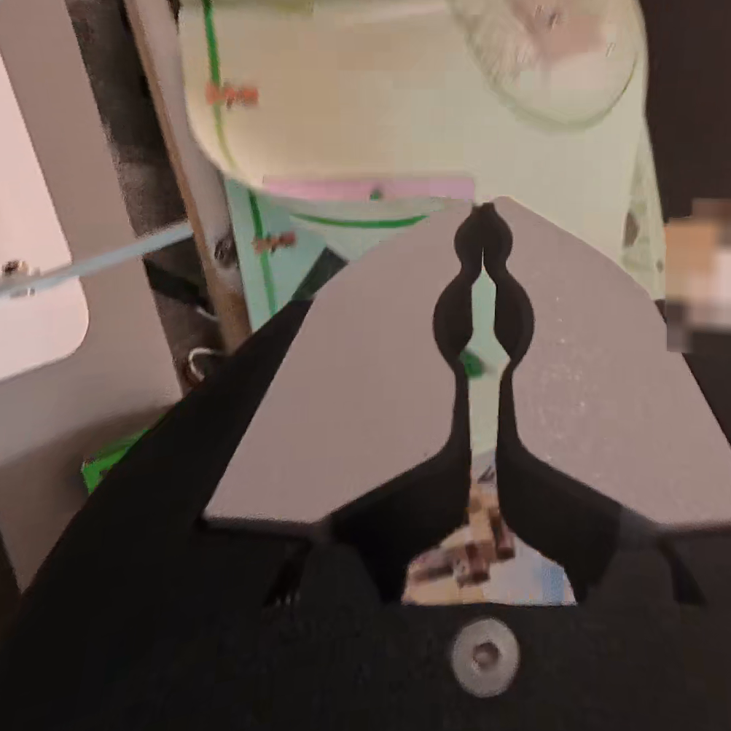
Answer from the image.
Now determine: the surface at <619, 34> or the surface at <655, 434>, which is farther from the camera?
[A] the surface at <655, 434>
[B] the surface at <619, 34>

[B]

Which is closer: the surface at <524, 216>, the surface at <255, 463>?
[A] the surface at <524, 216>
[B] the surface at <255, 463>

[B]

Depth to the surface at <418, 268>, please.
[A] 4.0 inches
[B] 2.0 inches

[A]

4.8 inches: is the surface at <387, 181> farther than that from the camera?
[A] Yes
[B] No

[A]

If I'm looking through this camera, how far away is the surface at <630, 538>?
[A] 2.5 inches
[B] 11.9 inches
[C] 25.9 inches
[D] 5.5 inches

[A]

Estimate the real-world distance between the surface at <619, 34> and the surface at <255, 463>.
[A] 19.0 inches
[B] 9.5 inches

[B]

